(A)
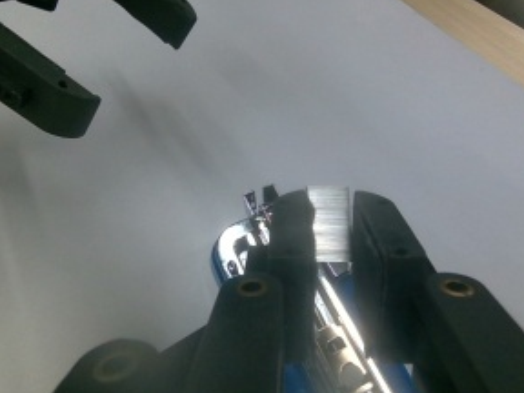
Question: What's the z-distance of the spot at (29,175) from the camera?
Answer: 246mm

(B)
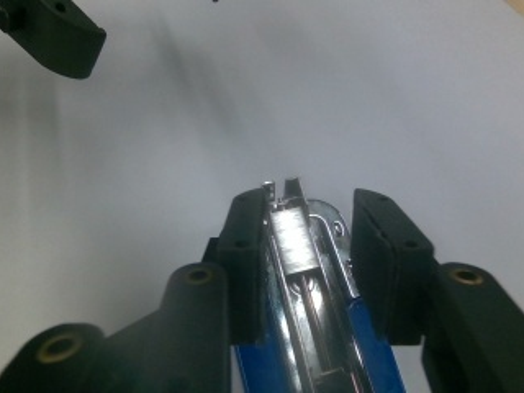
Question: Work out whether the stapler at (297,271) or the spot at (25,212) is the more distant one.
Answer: the spot at (25,212)

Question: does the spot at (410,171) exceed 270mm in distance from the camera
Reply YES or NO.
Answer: NO

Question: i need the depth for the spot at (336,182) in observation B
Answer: 180mm

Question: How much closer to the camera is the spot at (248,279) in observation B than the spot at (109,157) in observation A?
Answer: 179mm

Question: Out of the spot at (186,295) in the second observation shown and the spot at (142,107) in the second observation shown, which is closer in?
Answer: the spot at (186,295) in the second observation shown

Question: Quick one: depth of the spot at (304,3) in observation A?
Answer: 360mm

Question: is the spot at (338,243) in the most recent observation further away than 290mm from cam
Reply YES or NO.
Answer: NO

